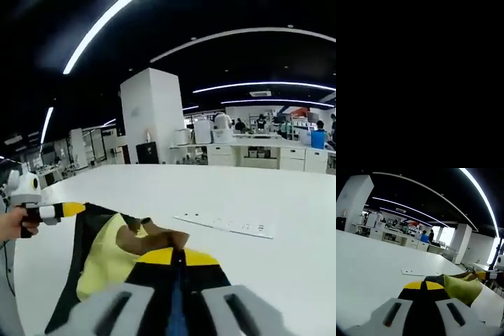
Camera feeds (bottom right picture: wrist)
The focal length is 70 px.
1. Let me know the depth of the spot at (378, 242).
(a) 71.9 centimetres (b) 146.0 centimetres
(a) 71.9 centimetres
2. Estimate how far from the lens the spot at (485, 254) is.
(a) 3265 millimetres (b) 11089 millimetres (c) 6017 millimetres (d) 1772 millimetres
(a) 3265 millimetres
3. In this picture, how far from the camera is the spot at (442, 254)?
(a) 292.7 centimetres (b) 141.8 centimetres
(a) 292.7 centimetres
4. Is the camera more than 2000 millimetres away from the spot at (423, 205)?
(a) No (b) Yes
(b) Yes
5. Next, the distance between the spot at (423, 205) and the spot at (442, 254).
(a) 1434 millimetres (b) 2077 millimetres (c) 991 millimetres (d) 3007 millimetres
(d) 3007 millimetres
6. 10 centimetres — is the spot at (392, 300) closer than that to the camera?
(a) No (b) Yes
(b) Yes
